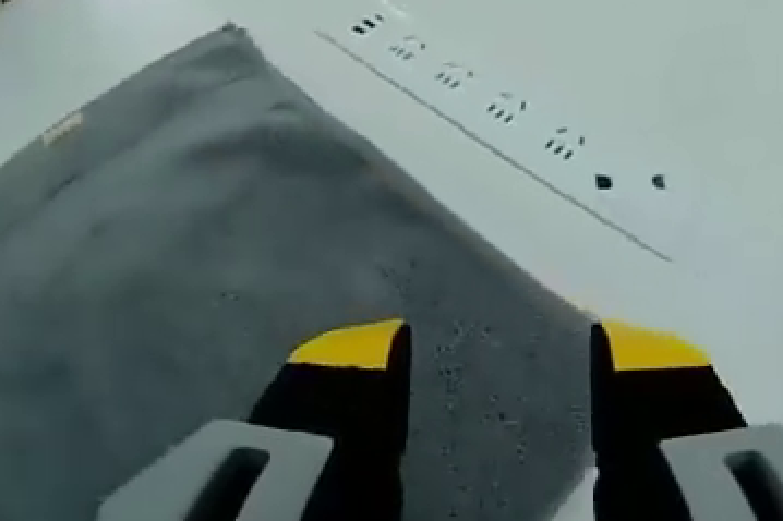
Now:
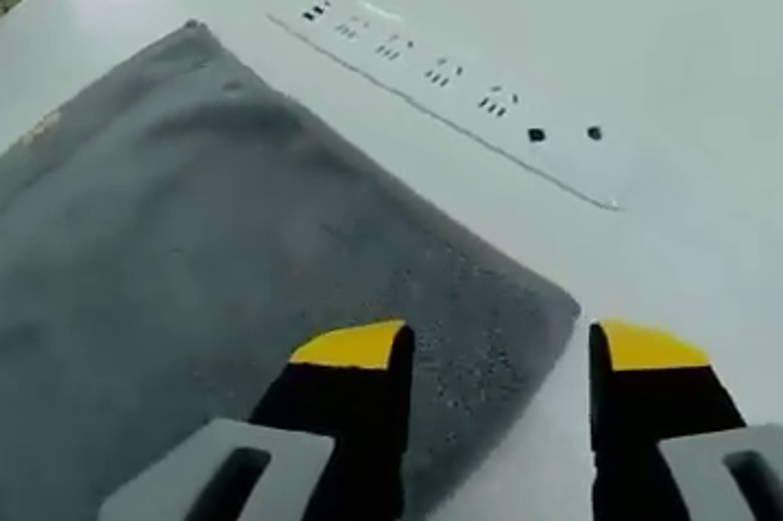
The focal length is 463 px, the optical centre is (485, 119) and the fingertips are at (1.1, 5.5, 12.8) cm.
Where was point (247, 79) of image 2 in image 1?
[295, 97]
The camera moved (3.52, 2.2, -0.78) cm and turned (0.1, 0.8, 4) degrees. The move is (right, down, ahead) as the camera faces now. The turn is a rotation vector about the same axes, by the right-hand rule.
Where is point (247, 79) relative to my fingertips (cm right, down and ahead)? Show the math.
Match in image 1: (295, 97)
Lens distortion: too large to triangulate
Depth ≈ 27.6 cm
Right of the camera ≈ -15.7 cm
Down from the camera ≈ -2.7 cm
From the fingertips = (right, down, depth) − fingertips = (-15.7, -2.7, 27.6) − (1.1, 5.5, 12.8) = (-16.8, -8.2, 14.8) cm
Between the fingers? no
